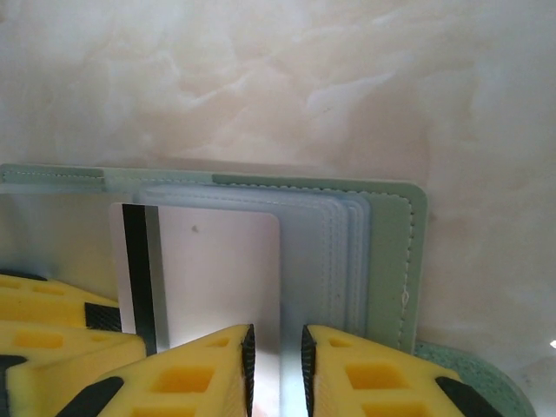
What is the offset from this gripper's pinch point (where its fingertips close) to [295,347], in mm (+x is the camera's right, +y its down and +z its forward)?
(4, 3, 3)

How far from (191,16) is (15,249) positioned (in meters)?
0.12

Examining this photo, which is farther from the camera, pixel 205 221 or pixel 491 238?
pixel 205 221

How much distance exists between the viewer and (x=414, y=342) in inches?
3.33

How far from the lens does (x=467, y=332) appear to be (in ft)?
0.27

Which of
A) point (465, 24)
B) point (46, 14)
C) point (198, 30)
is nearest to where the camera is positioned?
point (465, 24)

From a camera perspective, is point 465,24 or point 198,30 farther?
point 198,30

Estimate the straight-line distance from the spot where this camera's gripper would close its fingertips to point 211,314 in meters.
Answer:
0.02

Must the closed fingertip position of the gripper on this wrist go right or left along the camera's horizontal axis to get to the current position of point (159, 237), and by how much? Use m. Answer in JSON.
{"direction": "left", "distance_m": 0.037}

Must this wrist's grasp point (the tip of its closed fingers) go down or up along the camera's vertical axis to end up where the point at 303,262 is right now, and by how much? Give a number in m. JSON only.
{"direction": "up", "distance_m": 0.022}

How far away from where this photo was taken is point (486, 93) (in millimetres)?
72

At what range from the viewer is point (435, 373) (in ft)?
0.21

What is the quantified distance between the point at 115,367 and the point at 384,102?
9.3 centimetres

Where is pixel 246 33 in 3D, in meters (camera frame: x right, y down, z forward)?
(-0.008, -0.047, 0.090)

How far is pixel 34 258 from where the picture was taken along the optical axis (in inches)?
5.38

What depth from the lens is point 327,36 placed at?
82 mm

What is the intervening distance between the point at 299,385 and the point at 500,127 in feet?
0.28

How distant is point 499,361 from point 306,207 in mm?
60

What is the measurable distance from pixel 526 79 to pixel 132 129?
0.11m

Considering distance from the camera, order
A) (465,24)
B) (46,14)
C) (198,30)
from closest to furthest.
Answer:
(465,24) → (198,30) → (46,14)

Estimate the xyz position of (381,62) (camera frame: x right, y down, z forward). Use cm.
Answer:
(2.4, -3.5, 7.9)

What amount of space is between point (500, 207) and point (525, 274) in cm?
1.6

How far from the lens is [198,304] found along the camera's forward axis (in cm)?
10.5

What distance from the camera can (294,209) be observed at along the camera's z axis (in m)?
0.09

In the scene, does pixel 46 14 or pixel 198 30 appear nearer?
pixel 198 30

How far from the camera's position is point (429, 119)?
77 millimetres

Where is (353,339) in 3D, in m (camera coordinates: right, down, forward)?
(0.017, 0.029, 0.079)
